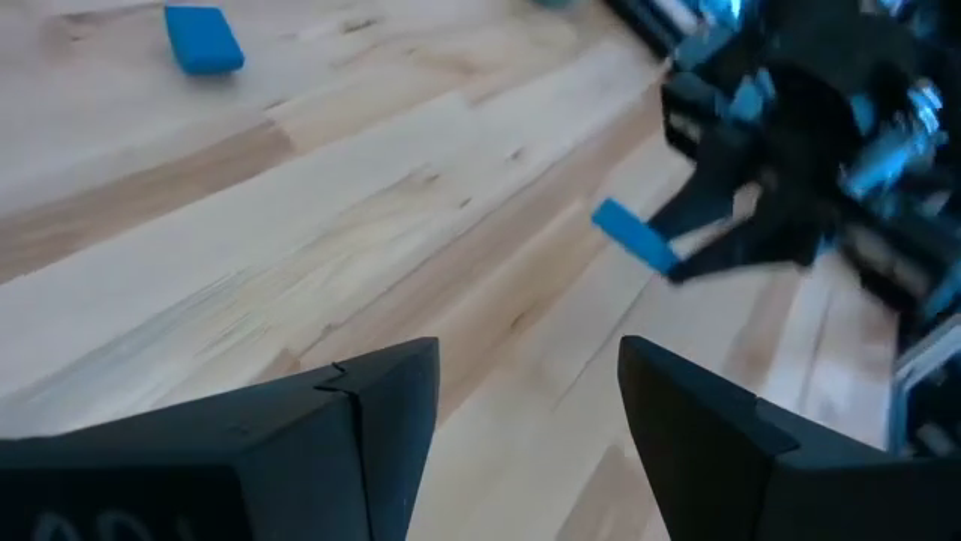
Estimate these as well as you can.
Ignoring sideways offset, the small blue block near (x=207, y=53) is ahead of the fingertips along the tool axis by 208 mm.
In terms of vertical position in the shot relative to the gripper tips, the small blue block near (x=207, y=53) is further up.
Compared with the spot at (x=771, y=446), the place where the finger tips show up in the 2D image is higher.
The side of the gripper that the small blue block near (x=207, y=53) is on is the left.
